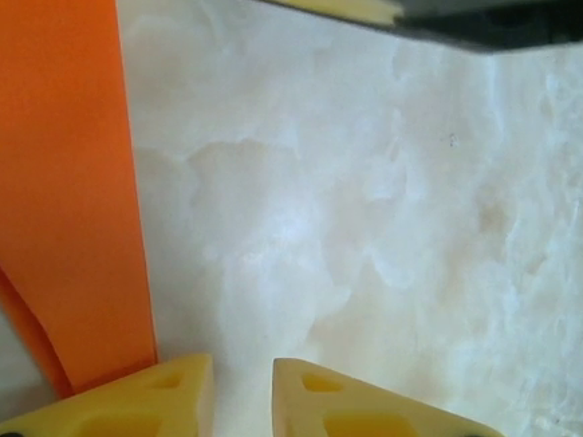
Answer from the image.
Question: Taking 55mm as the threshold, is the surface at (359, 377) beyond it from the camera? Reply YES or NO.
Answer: YES

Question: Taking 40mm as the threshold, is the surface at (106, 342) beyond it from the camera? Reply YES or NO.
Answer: YES

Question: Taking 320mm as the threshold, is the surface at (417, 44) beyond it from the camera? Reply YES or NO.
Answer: NO

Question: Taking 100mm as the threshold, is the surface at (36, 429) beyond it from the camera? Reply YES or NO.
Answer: NO

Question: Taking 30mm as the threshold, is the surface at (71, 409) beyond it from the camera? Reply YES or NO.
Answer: YES

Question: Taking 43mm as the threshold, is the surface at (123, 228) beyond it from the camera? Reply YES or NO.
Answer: YES

